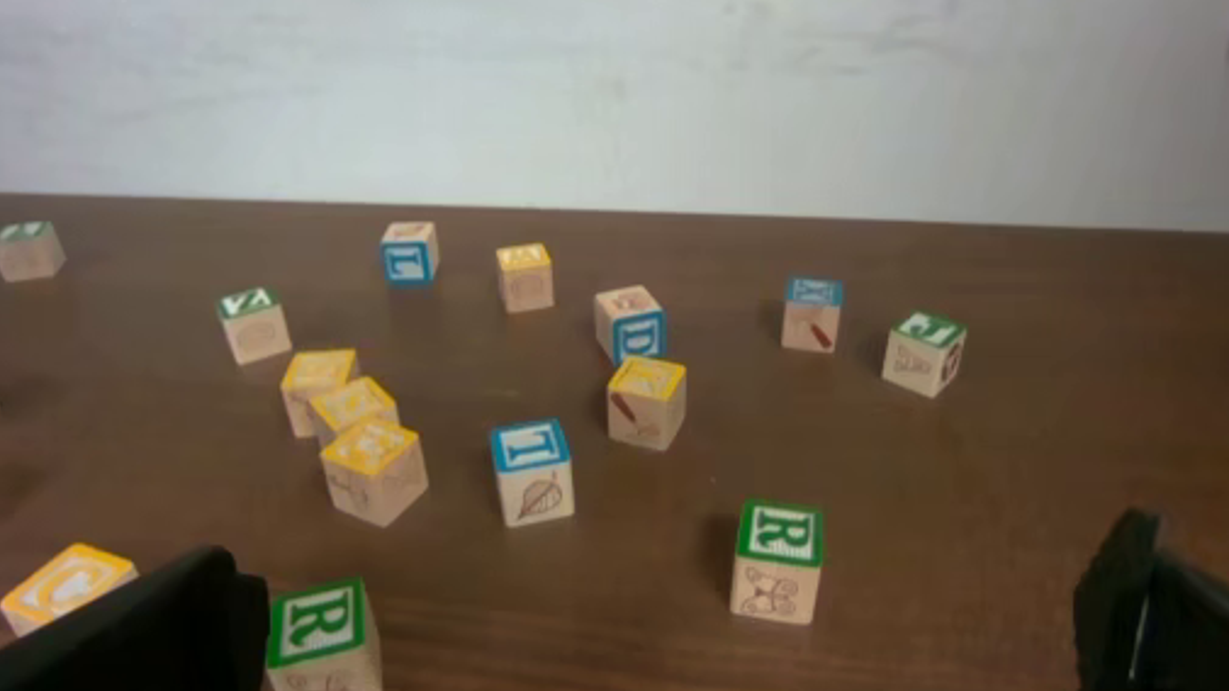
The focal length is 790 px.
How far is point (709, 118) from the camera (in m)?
0.59
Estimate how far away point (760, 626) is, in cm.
29.1
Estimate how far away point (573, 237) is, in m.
0.59
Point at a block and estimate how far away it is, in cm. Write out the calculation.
Pixel: (775, 587)
Edges: (771, 618), (785, 504)
Size in the image = sqrt((785 - 771)^2 + (618 - 504)^2) = 115 px
Physical size: about 4.1 cm
Distance from the camera = focal length * physical size / size in the image = 790 * 4.1 / 115 = 28.2 cm
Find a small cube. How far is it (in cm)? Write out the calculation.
Pixel: (531, 456)
Edges: (525, 425), (543, 518)
Size in the image = sqrt((543 - 525)^2 + (518 - 425)^2) = 95 px
Physical size: about 4.0 cm
Distance from the camera = focal length * physical size / size in the image = 790 * 4.0 / 95 = 33.3 cm
